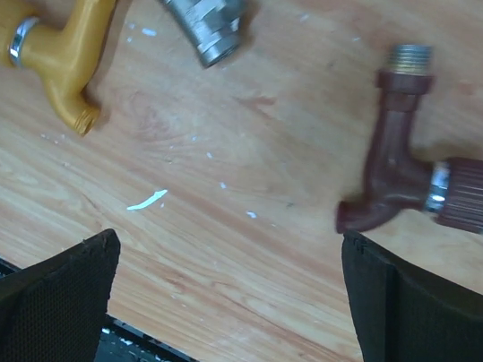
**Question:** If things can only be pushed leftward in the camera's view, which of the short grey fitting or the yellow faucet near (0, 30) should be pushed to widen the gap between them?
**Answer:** the yellow faucet

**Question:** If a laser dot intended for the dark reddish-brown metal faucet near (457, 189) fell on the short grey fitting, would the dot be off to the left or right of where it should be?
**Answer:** left

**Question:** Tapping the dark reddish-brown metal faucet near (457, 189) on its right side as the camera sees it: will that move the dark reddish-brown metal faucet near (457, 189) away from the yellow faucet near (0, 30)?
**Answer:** no

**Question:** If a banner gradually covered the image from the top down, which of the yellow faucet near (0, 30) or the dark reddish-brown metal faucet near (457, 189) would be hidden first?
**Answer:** the yellow faucet

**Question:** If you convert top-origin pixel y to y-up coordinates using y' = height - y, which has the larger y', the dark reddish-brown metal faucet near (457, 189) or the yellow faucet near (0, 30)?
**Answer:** the yellow faucet

